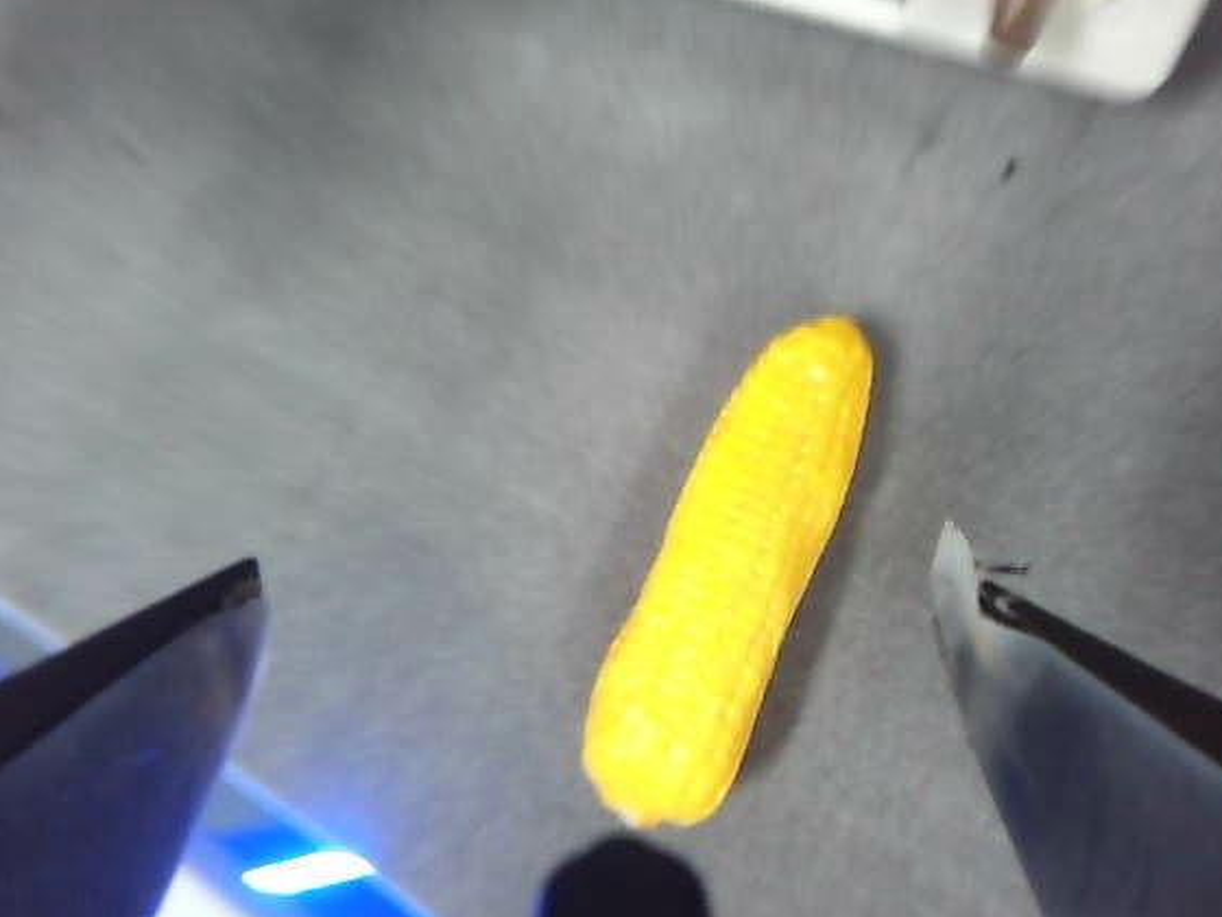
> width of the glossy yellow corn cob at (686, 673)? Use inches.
1.4 in.
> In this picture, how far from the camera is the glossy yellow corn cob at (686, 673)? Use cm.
22.6 cm.
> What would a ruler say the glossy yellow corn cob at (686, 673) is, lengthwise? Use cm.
13.6 cm.
